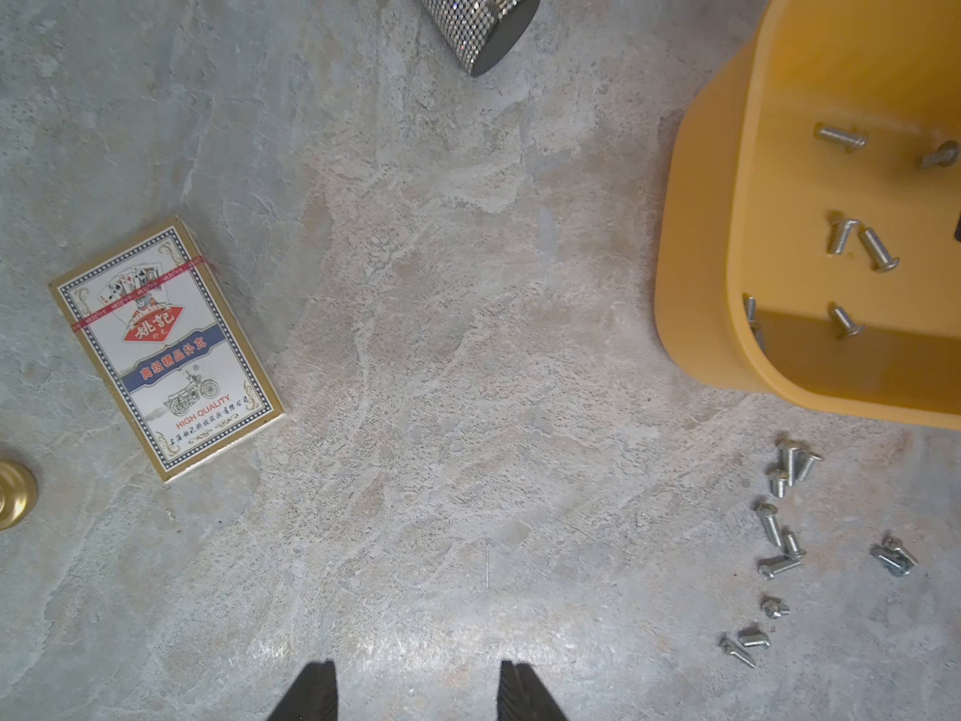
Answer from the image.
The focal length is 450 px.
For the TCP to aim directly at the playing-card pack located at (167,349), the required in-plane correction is 4.1 inches to the left and 1.1 inches up.
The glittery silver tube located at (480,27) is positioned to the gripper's right.
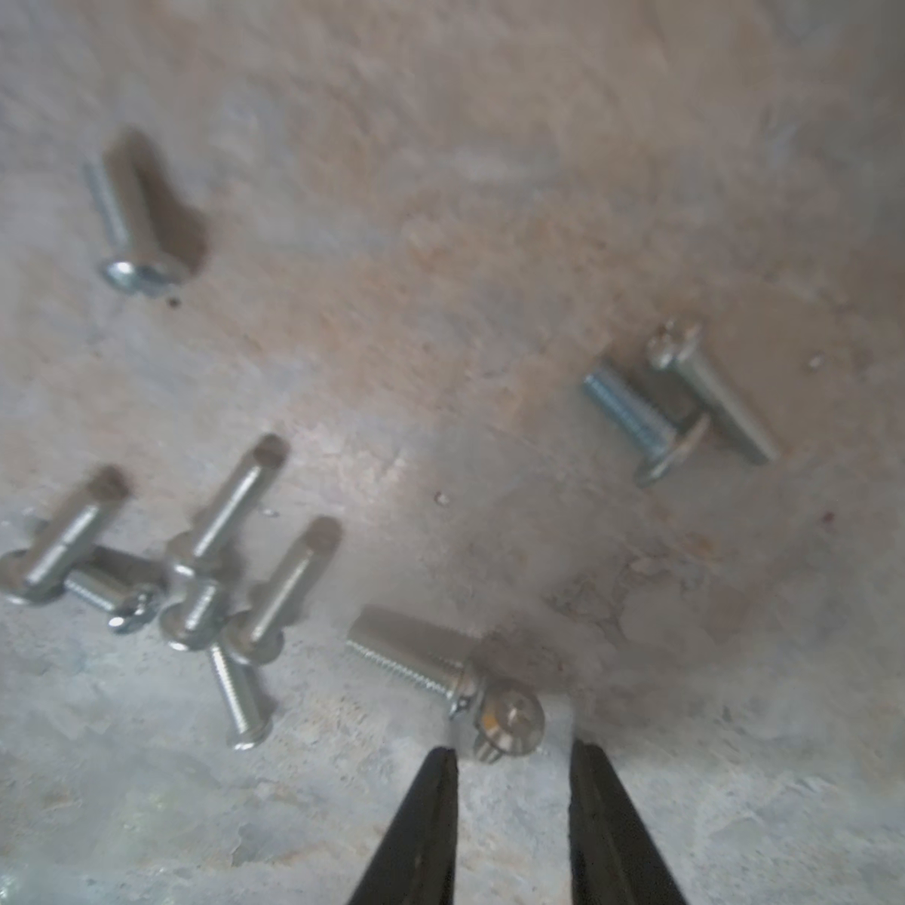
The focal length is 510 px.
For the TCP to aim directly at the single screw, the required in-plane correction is 1.8 inches to the left and 3.4 inches up.
